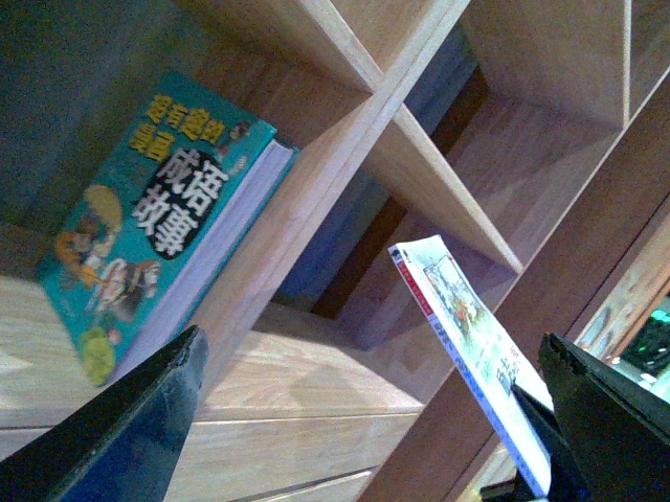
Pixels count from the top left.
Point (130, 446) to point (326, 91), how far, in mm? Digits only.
338
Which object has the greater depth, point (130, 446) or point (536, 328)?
point (536, 328)
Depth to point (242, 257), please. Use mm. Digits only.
352
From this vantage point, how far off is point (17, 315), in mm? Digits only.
348
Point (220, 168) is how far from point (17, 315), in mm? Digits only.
215
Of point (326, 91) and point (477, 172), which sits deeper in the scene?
point (477, 172)
